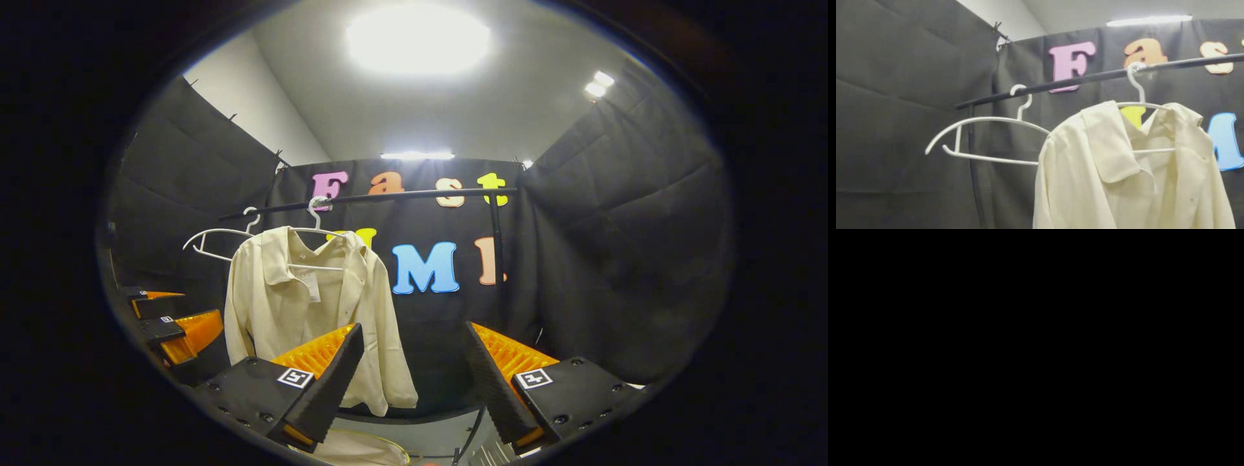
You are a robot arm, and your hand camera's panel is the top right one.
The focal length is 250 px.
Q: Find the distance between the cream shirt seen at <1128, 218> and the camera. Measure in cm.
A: 37.9 centimetres
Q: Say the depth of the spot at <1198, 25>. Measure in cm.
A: 102.1 centimetres
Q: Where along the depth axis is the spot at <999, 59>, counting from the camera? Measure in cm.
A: 156.8 centimetres
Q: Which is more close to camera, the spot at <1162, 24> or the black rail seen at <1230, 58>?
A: the black rail seen at <1230, 58>
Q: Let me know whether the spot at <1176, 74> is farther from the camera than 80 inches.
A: no
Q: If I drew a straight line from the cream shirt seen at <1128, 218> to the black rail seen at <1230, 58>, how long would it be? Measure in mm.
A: 431 millimetres
